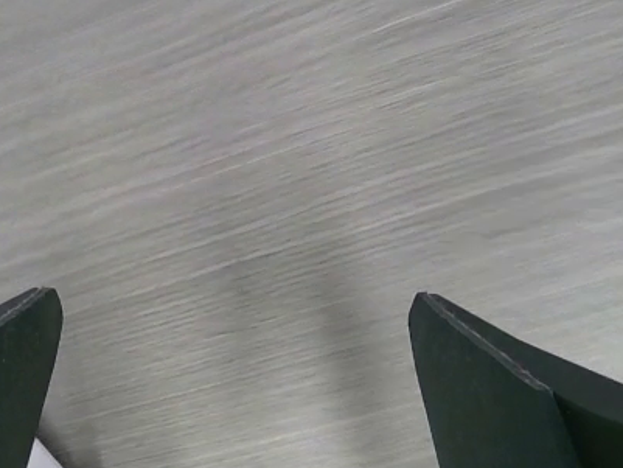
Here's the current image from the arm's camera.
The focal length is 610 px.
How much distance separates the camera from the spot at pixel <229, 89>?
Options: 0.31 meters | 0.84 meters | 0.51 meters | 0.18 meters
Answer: 0.31 meters
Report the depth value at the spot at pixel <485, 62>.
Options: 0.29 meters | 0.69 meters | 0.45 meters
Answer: 0.29 meters
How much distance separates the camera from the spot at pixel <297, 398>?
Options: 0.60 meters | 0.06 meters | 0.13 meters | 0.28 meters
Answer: 0.28 meters
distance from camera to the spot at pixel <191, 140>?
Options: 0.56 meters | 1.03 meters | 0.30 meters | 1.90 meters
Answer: 0.30 meters
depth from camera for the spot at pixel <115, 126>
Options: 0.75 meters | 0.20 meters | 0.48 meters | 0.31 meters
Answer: 0.31 meters
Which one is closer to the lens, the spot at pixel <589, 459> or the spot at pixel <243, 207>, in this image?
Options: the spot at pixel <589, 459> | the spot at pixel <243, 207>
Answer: the spot at pixel <589, 459>
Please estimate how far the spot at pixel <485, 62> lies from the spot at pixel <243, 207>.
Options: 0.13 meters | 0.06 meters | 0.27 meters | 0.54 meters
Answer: 0.13 meters
